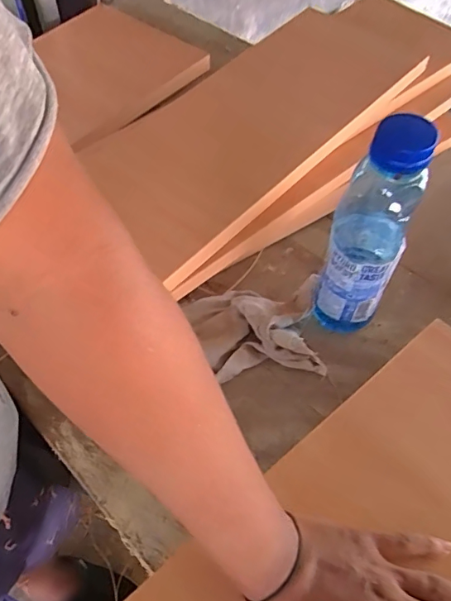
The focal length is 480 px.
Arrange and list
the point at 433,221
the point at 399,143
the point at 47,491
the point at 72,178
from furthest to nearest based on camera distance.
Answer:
the point at 433,221
the point at 47,491
the point at 399,143
the point at 72,178

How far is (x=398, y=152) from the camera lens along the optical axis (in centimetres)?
33.7

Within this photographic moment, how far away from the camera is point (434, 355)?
445 mm

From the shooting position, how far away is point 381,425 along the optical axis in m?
0.401

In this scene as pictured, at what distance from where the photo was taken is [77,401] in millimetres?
212

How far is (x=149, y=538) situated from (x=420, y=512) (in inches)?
8.25

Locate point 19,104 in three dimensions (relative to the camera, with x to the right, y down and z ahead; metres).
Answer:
(-0.068, -0.064, 0.162)

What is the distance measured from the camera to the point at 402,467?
37.9cm

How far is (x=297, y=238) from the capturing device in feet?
1.869

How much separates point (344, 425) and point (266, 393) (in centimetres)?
8.5

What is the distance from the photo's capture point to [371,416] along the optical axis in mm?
405

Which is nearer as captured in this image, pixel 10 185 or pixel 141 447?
pixel 10 185

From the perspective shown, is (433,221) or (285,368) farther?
(433,221)

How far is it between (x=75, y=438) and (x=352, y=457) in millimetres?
238

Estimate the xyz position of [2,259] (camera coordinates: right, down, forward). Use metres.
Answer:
(-0.080, -0.014, 0.171)

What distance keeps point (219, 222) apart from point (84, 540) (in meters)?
0.927

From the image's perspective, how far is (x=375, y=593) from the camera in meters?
0.292

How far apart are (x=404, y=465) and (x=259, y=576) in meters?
0.162

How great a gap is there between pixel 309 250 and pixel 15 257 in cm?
42.6

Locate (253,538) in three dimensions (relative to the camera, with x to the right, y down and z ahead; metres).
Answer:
(0.016, 0.138, 0.271)

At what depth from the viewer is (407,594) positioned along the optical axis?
0.299 metres

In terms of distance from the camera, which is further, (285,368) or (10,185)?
(285,368)

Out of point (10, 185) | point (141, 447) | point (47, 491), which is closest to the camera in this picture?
point (10, 185)
